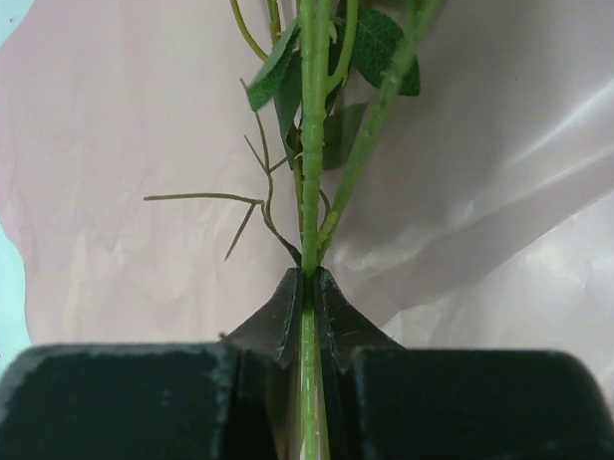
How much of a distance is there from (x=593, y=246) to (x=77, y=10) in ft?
0.97

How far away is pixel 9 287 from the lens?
1.145 ft

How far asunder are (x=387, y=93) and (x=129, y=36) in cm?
16.2

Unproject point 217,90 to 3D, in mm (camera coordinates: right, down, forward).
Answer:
(-43, -68, 189)

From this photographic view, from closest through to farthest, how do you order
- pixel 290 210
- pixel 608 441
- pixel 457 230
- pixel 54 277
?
1. pixel 608 441
2. pixel 457 230
3. pixel 290 210
4. pixel 54 277

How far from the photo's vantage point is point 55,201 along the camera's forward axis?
0.28 metres

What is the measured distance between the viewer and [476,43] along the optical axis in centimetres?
12.5

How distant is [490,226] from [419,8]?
0.08m

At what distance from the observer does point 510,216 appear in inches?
5.04

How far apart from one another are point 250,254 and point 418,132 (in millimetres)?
97

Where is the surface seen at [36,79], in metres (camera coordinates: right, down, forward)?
(-0.191, -0.107, 0.276)

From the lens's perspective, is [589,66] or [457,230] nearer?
[589,66]

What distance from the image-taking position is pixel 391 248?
0.15m

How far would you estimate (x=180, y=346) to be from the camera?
0.04 m

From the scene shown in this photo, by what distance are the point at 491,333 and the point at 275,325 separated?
0.09 metres

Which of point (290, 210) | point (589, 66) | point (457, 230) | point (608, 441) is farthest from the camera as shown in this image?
point (290, 210)

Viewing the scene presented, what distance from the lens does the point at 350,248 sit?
0.522ft

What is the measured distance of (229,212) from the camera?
7.65 inches

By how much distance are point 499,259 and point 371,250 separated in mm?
47

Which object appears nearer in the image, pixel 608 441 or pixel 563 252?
pixel 608 441

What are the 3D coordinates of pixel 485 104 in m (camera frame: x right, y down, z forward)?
(0.059, -0.042, 0.127)

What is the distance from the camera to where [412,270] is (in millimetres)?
148
